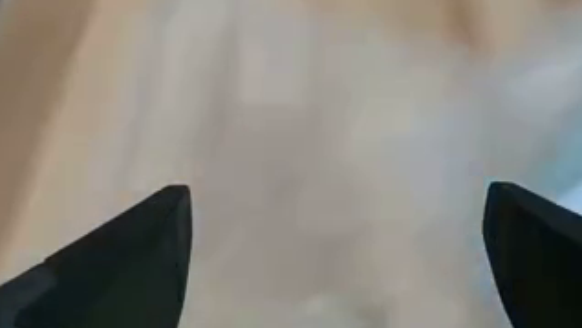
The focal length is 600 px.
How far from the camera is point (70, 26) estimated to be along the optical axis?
334mm

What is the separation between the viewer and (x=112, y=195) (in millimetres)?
288

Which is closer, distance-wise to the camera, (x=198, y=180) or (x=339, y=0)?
(x=198, y=180)

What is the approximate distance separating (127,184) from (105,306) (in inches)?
9.22

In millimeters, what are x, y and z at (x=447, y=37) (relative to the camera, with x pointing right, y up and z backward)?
(113, 91, -422)

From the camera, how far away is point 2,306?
0.204ft

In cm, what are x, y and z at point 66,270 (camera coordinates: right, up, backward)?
(-2.6, -1.2, -7.1)

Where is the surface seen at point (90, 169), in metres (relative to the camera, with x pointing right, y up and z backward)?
(-0.098, -0.002, -0.291)

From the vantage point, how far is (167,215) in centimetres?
8.7

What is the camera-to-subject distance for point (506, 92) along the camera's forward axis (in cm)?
40.7

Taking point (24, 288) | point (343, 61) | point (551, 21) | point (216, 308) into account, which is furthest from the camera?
point (551, 21)

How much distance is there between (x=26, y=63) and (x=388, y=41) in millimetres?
229

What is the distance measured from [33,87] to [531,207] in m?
0.278

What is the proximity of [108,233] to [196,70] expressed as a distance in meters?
0.270

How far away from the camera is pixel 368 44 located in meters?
0.394

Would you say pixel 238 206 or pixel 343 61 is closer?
pixel 238 206

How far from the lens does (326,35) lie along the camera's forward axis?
38.9cm

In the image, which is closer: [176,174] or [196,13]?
[176,174]

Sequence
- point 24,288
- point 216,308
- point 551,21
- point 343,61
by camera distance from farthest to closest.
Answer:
1. point 551,21
2. point 343,61
3. point 216,308
4. point 24,288

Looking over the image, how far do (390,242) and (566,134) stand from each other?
6.68 inches

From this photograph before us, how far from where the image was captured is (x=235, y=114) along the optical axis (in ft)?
1.091

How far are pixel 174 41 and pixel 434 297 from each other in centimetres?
20.4

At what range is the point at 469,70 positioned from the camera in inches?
16.07
